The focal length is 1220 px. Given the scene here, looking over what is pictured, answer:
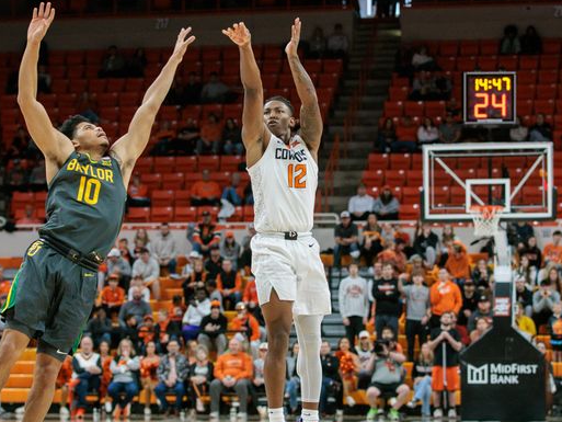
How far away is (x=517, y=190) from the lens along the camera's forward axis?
18.8 m

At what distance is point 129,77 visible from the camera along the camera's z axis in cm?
3028

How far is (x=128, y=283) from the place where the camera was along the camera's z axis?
22516 millimetres

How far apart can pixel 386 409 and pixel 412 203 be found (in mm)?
6851

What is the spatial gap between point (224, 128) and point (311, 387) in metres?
19.7

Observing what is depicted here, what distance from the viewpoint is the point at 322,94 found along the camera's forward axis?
28.8 m

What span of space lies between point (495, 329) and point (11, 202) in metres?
13.6

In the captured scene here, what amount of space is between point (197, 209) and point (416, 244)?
5468mm

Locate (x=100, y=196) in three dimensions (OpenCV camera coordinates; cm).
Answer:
(-109, -9, 731)

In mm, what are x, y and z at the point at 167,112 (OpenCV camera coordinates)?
(-2701, -2337, 28898)

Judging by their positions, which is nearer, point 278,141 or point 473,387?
point 278,141

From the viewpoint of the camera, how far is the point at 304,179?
324 inches

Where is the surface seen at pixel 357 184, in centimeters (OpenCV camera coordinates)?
(167, -57, 2660)

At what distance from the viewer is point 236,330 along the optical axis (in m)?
20.2

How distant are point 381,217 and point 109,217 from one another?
17.0 m

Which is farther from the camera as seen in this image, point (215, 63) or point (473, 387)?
point (215, 63)

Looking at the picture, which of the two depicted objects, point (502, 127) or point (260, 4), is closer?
point (502, 127)

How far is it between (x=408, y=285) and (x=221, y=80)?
35.5 feet

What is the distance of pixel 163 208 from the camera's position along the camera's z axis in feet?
84.4

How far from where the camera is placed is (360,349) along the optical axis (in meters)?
19.1

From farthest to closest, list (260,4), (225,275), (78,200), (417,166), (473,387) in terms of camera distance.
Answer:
(260,4) > (417,166) > (225,275) > (473,387) > (78,200)

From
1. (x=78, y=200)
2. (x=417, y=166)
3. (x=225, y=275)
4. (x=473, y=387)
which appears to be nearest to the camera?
(x=78, y=200)

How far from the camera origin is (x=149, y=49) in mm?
31427
